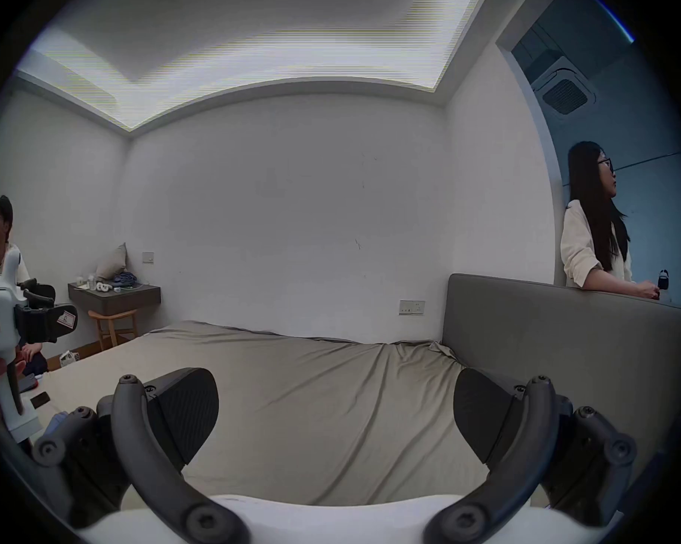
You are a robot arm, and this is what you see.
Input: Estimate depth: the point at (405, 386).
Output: 32.7 in.
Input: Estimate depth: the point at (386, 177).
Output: 51.9 in.
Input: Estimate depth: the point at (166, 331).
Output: 42.7 in.
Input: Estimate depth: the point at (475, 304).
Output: 38.2 in.
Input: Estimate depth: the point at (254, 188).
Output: 52.4 in.
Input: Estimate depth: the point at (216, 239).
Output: 53.2 in.
